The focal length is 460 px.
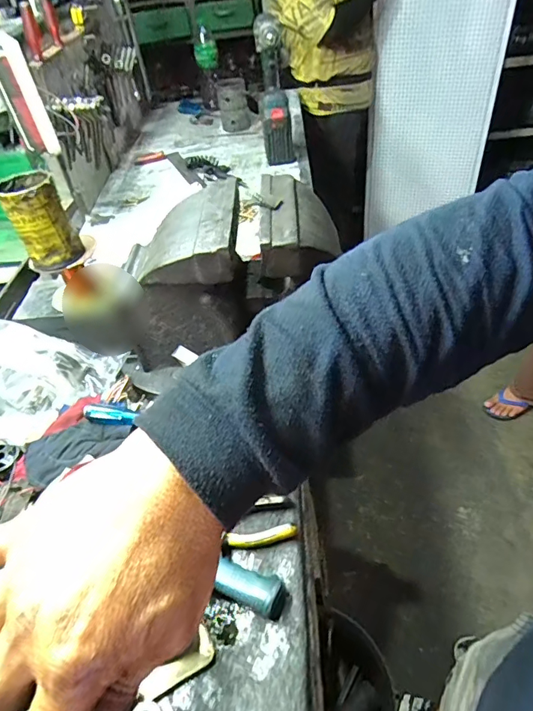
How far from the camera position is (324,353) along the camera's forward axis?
0.217 metres

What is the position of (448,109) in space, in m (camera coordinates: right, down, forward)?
(0.748, -1.010, 1.875)

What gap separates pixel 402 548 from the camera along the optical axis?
1355 mm

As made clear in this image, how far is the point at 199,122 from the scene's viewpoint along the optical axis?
1.570 metres

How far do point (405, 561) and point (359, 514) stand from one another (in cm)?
18.1

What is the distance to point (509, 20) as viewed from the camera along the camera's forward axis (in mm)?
1581

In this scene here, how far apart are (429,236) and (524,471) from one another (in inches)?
59.40

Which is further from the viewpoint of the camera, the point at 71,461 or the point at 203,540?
the point at 71,461

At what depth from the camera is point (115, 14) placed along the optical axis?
144.1 centimetres

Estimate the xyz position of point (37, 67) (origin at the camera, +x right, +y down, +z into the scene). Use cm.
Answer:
(-46.1, -58.1, 93.6)

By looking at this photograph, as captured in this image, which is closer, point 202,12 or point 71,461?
point 71,461

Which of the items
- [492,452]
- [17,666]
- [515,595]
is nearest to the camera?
[17,666]

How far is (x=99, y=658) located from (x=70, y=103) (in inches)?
43.44

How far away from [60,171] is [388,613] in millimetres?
1387

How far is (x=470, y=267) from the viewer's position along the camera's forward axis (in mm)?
223

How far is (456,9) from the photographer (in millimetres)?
1584

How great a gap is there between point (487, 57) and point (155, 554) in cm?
209.6

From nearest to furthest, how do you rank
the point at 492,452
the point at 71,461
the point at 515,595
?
the point at 71,461 < the point at 515,595 < the point at 492,452

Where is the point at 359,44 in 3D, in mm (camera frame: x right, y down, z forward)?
(338, -1136, 1669)

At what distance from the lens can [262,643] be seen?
510 millimetres

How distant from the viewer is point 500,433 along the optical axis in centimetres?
154.3

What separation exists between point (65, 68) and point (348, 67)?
1.041m
